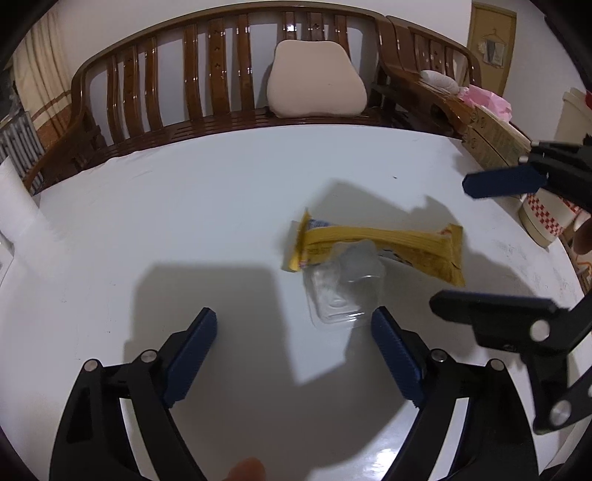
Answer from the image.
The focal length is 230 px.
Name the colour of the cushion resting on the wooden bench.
Beige

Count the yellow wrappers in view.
One yellow wrapper

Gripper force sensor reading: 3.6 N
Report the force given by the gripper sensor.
The gripper force sensor reads 3.6 N.

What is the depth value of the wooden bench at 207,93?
80.9 cm

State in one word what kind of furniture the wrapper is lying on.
Table

